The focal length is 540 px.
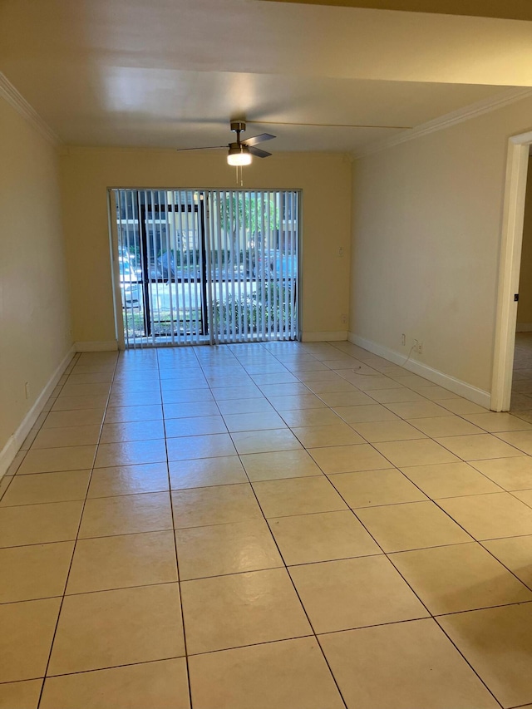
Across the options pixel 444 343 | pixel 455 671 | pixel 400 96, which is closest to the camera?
pixel 455 671

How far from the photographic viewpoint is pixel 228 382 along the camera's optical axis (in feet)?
17.6

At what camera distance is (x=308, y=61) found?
2.72m

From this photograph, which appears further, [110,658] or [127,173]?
[127,173]

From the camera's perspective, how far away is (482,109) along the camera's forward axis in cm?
431

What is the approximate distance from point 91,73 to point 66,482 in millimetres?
2635

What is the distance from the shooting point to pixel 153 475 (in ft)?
10.7

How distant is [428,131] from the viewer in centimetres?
512

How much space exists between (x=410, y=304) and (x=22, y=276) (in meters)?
3.74

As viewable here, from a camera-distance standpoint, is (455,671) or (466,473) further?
(466,473)

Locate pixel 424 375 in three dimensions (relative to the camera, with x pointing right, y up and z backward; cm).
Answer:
(161, -21, -548)

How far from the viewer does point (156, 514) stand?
2.79 m

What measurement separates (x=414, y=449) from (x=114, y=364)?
3.78m

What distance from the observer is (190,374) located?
5719 mm

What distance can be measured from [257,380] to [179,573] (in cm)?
324

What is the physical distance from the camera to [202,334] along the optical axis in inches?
291

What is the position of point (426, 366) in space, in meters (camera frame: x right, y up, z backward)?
(1.63, -0.12, -5.45)

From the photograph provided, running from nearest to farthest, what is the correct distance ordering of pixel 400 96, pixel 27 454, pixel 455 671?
1. pixel 455 671
2. pixel 27 454
3. pixel 400 96

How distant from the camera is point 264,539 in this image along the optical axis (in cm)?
254

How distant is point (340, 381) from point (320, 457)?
195 cm

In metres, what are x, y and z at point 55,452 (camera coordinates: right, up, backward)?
(-1.42, -0.66, -3.62)

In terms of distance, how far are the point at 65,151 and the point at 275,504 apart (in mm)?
5321

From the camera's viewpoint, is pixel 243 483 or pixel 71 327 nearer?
pixel 243 483
